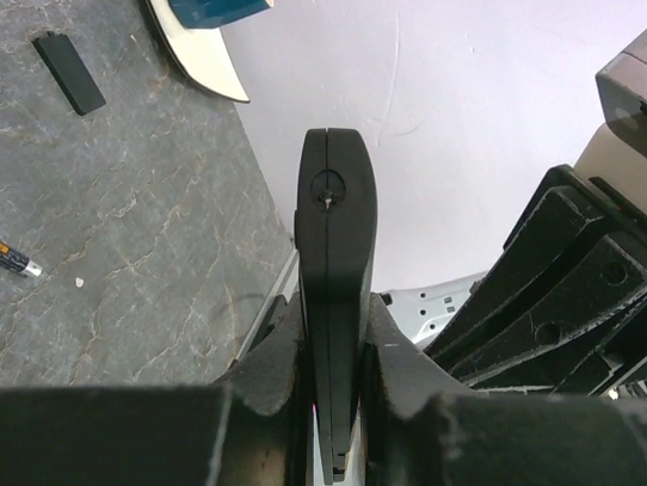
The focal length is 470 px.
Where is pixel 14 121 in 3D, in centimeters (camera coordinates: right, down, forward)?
(-19.2, -7.6, 30.0)

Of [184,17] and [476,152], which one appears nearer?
[184,17]

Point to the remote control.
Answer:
(69, 73)

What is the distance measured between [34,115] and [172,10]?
328 mm

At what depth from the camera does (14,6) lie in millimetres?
332

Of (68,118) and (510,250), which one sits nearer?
(510,250)

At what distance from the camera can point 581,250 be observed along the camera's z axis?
17.2cm

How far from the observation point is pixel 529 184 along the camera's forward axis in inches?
29.62

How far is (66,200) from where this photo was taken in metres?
0.321

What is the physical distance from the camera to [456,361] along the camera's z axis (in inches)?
7.59

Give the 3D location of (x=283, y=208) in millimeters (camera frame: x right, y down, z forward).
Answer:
(-66, -58, 793)

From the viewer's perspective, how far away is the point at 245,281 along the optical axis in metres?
0.561

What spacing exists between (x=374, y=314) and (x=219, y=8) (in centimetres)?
55.6

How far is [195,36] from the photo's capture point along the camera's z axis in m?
0.621

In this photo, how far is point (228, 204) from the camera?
22.99 inches

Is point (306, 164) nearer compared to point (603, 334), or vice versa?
point (306, 164)

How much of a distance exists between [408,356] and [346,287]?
24 mm

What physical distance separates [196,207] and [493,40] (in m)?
0.508
